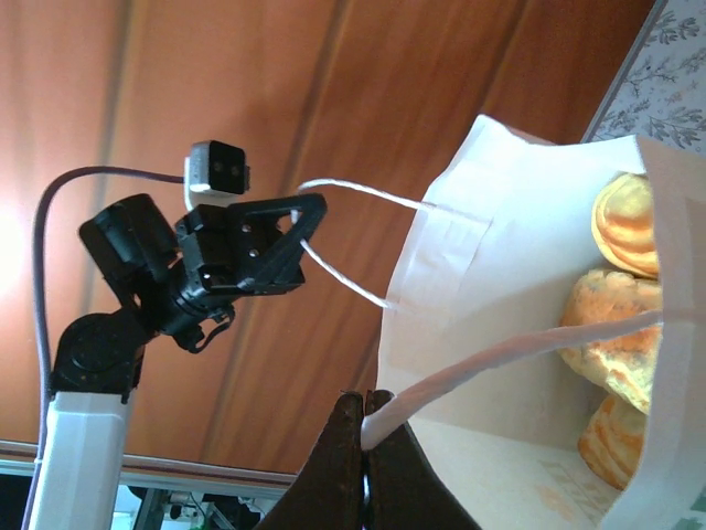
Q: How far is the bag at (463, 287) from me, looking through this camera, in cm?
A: Around 28.2 cm.
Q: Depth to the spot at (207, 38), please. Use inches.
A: 18.4 in from the camera.
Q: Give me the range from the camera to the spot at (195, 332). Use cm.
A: I'd say 38.6 cm.
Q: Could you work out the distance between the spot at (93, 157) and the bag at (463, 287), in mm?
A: Straight line: 461 mm.
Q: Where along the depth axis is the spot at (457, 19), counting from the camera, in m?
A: Its depth is about 0.505 m.
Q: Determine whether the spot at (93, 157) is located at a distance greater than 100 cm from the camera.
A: no
